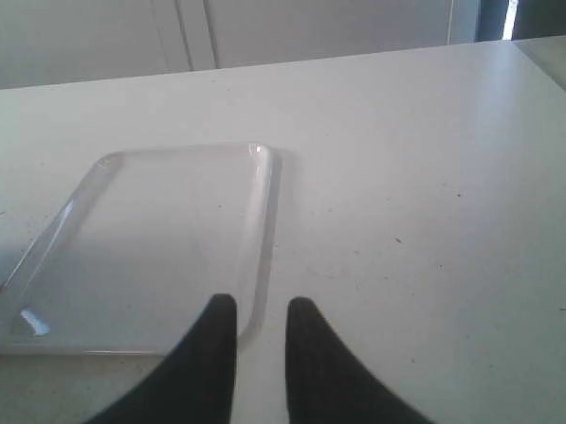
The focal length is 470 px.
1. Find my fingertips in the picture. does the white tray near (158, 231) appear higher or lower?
higher
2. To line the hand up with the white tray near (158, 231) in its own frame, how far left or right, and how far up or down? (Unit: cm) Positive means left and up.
[+8.6, -9.0]
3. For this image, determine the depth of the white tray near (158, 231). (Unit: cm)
40.8
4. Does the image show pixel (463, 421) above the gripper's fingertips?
no
